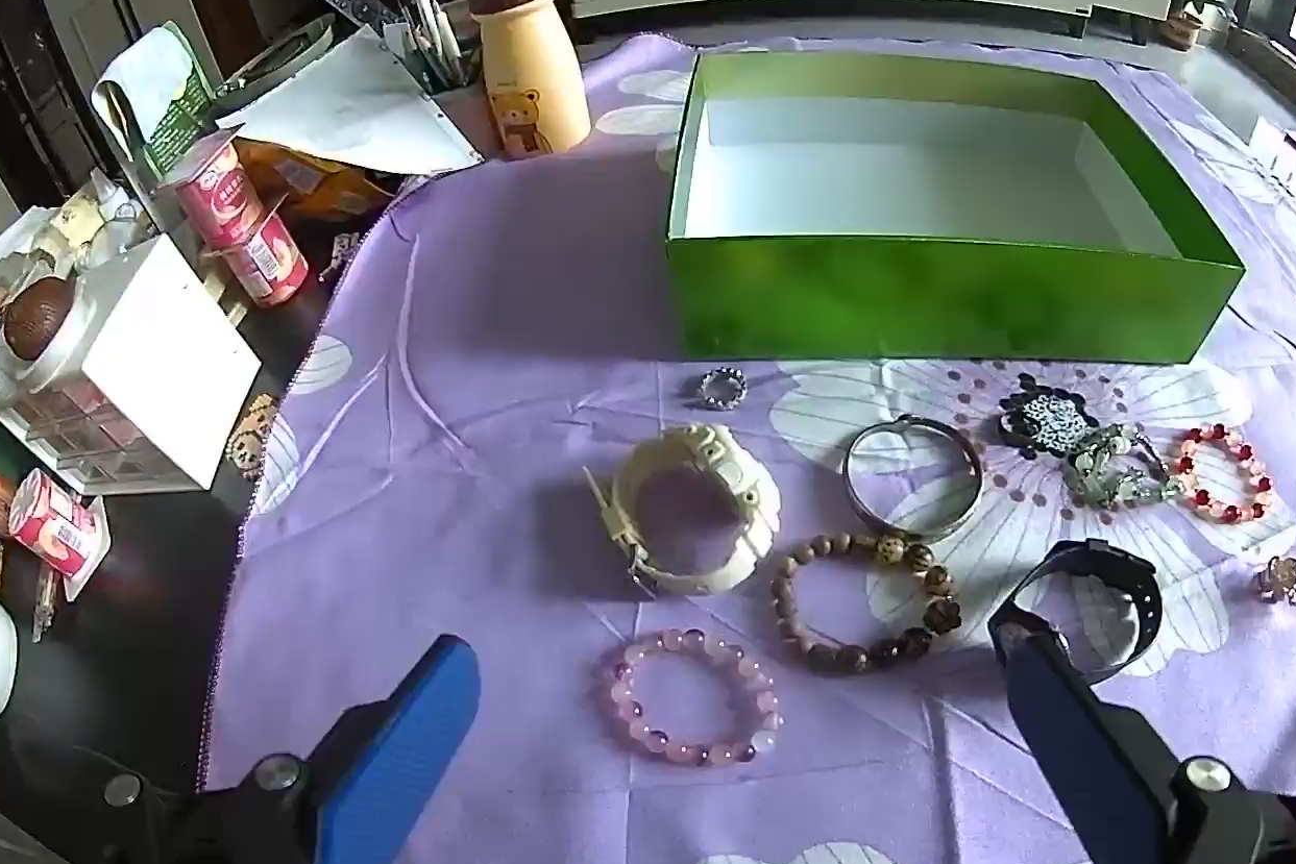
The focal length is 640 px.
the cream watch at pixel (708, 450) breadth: 2.4 in.
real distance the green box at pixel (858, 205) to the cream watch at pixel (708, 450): 8.5 in.
